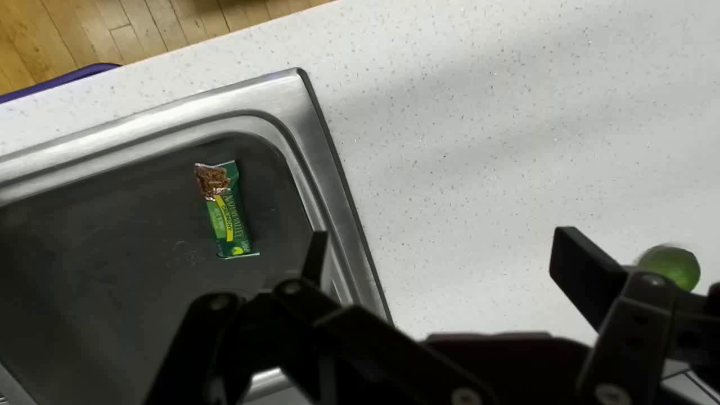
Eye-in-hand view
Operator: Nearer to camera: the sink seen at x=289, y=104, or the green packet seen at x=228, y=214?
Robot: The sink.
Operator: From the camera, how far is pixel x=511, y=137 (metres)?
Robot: About 0.430m.
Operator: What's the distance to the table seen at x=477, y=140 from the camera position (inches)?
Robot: About 16.8in.
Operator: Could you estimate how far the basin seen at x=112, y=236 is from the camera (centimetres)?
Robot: About 53.2cm.
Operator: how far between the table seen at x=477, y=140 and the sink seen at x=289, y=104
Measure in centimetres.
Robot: About 19.4cm.
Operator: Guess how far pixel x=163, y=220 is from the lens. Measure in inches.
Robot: About 21.1in.
